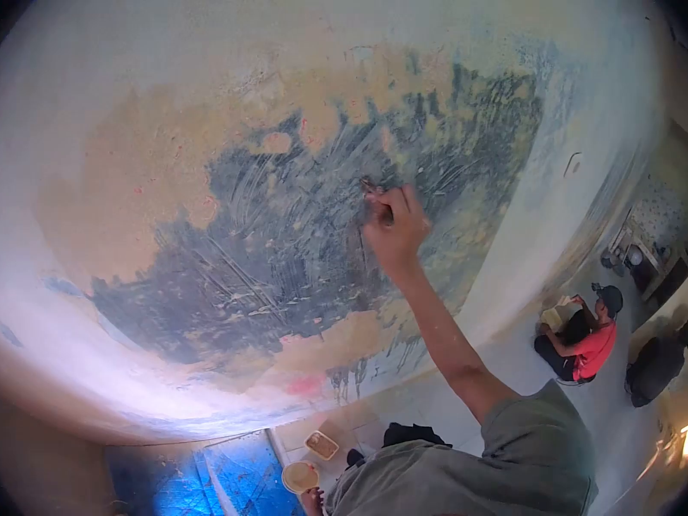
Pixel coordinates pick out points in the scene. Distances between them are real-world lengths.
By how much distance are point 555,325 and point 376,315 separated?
68.25 inches

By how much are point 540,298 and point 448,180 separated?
5.912 feet

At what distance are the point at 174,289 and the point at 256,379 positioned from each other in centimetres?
44.9

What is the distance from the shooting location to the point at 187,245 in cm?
30.5

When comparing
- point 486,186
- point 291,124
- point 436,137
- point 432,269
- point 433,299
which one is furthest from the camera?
point 432,269

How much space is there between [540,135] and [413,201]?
355 millimetres

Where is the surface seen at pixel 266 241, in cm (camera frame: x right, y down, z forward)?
(-10.7, -2.3, 35.4)

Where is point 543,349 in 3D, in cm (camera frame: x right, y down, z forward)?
(137.5, 62.1, 135.0)

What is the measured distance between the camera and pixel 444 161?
360mm

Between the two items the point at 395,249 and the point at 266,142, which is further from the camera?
the point at 395,249

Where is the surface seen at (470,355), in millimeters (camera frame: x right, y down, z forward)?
(203, 155, 369)

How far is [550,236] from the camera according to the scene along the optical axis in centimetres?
76.3

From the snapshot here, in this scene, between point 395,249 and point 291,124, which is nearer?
point 291,124

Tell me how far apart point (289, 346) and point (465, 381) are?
15.65 inches

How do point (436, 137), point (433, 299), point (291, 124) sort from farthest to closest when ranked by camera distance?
1. point (433, 299)
2. point (436, 137)
3. point (291, 124)

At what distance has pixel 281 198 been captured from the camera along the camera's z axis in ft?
1.04

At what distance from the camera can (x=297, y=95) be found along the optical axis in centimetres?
23.0

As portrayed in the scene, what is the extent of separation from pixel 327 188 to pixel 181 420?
1.15 meters

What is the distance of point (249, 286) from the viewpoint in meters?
0.41

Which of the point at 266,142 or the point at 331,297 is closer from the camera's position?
the point at 266,142

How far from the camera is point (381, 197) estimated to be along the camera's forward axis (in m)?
0.34

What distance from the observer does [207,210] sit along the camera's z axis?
28.5 centimetres

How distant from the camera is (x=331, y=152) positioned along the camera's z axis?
0.968ft
